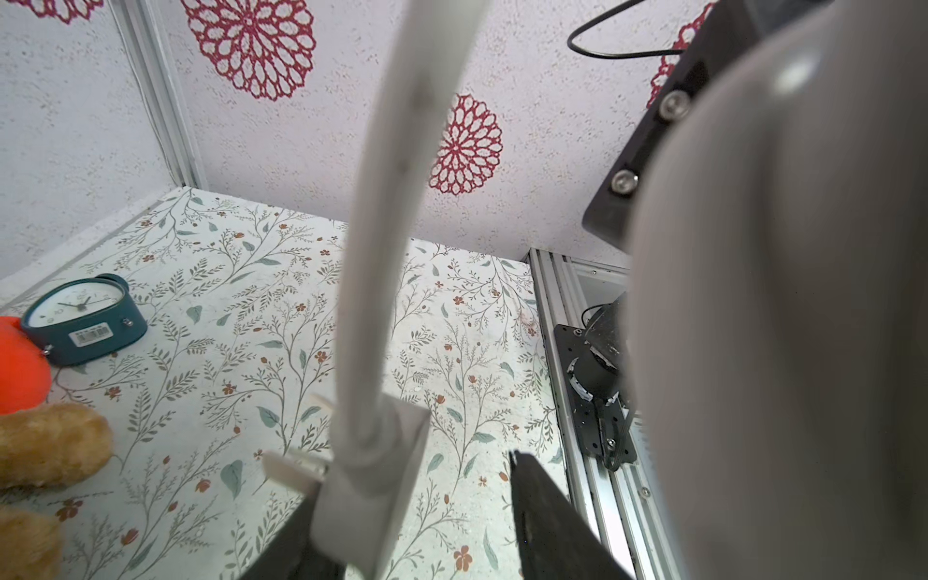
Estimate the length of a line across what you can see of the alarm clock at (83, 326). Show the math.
Real size ≈ 9.2 cm
Edges: (65, 283), (97, 357)
Size in pixels = √((97 − 65)² + (357 − 283)²) = 81 px
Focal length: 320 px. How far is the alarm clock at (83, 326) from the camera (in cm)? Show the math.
Distance from the camera = focal length × real size / size in pixels = 320 × 9.2 / 81 = 36.3 cm
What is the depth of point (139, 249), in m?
0.500
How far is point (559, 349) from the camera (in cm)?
50.3
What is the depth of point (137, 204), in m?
0.566
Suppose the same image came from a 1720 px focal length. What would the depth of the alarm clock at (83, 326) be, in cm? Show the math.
Distance from the camera = focal length × real size / size in pixels = 1720 × 9.2 / 81 = 195.4 cm
